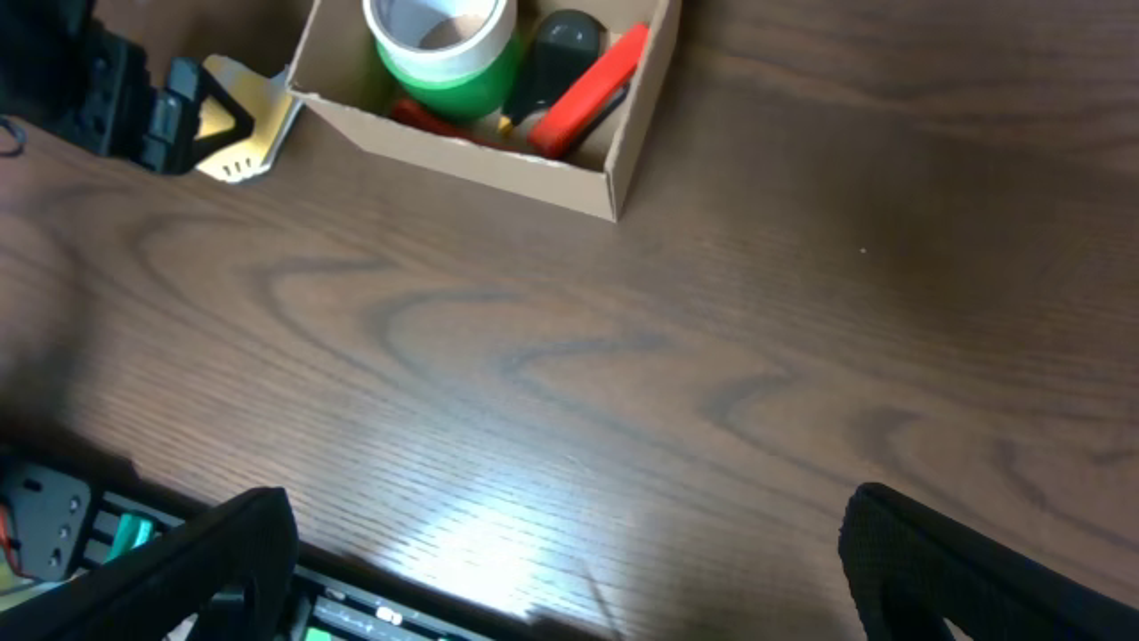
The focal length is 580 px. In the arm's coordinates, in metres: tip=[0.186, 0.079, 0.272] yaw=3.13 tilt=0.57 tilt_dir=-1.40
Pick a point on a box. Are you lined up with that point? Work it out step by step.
Box: pixel (342, 82)
Spot straight below the gripper: (618, 428)
Error right in the image ≈ -0.169 m
Error up in the image ≈ 0.215 m
Image right, in the arm's axes = (cos(yaw), sin(yaw)) = (cos(3.13), sin(3.13)) = (-1.000, 0.012)
Image up, in the arm's axes = (-sin(yaw), cos(yaw)) = (-0.012, -1.000)
Move = error right · image right + error up · image up = -0.169 · (-1.000, 0.012) + 0.215 · (-0.012, -1.000) = (0.166, -0.217) m
New position = tip + move = (0.186, 0.079) + (0.166, -0.217) = (0.352, -0.138) m
Distance to move = √(0.166² + (-0.217)²) = 0.273 m
Lined up (within 0.02 m)? 0.273 ≥ 0.02, so no
